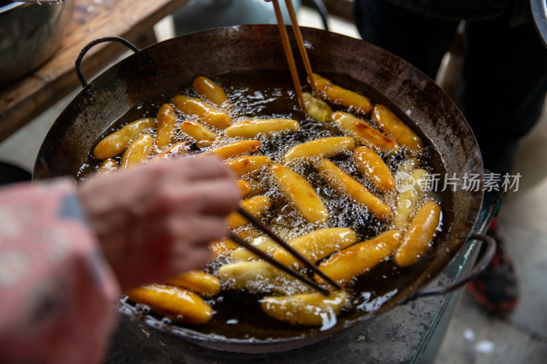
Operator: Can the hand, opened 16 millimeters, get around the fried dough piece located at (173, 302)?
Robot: no
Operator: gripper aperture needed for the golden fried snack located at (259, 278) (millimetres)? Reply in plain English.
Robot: About 44 millimeters.
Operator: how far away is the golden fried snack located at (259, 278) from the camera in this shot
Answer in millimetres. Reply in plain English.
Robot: The depth is 757 millimeters.
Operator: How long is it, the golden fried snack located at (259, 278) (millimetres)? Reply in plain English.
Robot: Approximately 126 millimeters.
